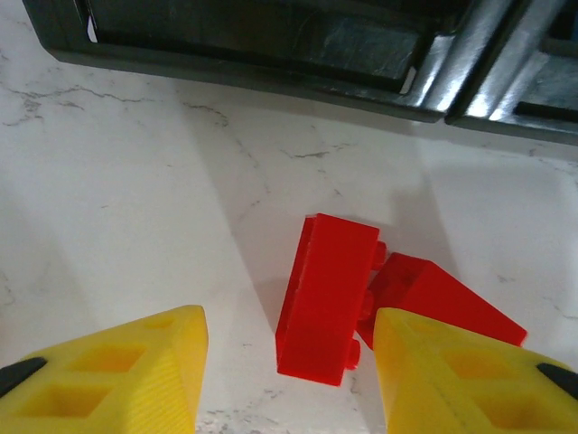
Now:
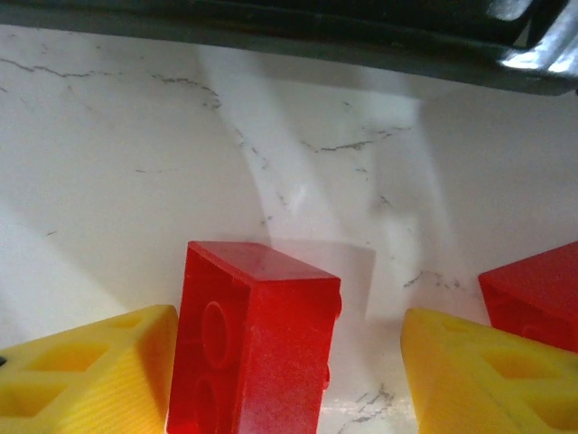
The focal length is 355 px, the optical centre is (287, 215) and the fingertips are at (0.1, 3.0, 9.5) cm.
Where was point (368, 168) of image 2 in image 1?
[327, 170]
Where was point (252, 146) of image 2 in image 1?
[248, 152]
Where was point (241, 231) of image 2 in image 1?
[238, 210]
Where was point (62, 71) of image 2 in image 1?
[123, 98]
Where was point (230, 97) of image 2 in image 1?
[234, 119]
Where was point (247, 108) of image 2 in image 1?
[246, 127]
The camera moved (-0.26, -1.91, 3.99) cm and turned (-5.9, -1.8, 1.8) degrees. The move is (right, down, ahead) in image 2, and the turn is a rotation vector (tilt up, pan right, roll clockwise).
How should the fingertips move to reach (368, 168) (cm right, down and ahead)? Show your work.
Match in image 1: (327, 170)
Lens distortion: small
Without the rotation = (327, 170) rotated by (5.9, 1.8, -1.8) degrees = (337, 131)
Shift in y = 131 - 168 = -37 px
Pixels from centre = 131 - 215 = -84 px
Depth = (focal length * move down - pixels from centre * move ahead) / shift = (355 * (-1.91) - (-84) * 3.99) / (-37) = (-678.05 - (-335.16)) / (-37) = -342.89 / (-37) = 9.3 cm
Right of the camera = (x - centre x) * depth / focal length = (368 - 287) * 9.3 / 355 = 2.1 cm
Down from the camera = (y - centre y) * depth / focal length = (168 - 215) * 9.3 / 355 = -1.2 cm
Offset = (right, down, depth) - fingertips = (2.1, -1.2, 9.3) - (0.1, 3.0, 9.5) = (2.0, -4.2, -0.2) cm
Between the fingers? no
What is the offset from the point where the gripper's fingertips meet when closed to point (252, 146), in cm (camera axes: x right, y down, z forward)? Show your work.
Match in image 1: (248, 152)
Lens distortion: small
Without the rotation = (248, 152) rotated by (5.9, 1.8, -1.8) degrees = (256, 115)
Shift in y = 115 - 146 = -31 px
Pixels from centre = 115 - 215 = -100 px
Depth = (focal length * move down - pixels from centre * move ahead) / shift = (355 * (-1.91) - (-100) * 3.99) / (-31) = (-678.05 - (-399)) / (-31) = -279.05 / (-31) = 9.0 cm
Right of the camera = (x - centre x) * depth / focal length = (252 - 287) * 9.0 / 355 = -0.9 cm
Down from the camera = (y - centre y) * depth / focal length = (146 - 215) * 9.0 / 355 = -1.7 cm
Offset = (right, down, depth) - fingertips = (-0.9, -1.7, 9.0) - (0.1, 3.0, 9.5) = (-1.0, -4.7, -0.5) cm
Between the fingers? no
